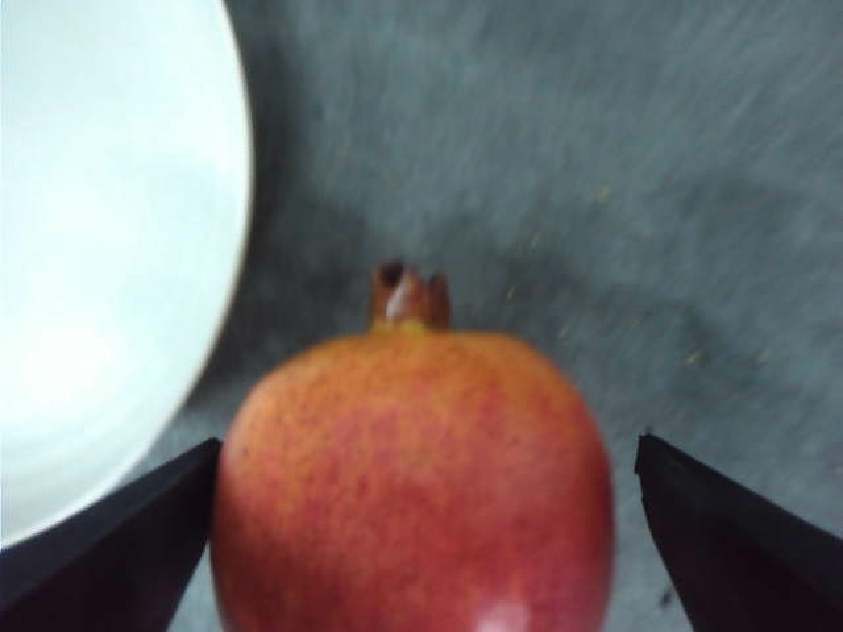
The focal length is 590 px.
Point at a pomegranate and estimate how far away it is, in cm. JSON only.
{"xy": [414, 481], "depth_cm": 8.4}
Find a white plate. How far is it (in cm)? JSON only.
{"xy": [127, 134], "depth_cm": 15.3}
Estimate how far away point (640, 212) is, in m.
0.142
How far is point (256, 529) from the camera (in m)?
0.087
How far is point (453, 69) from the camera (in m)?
0.145
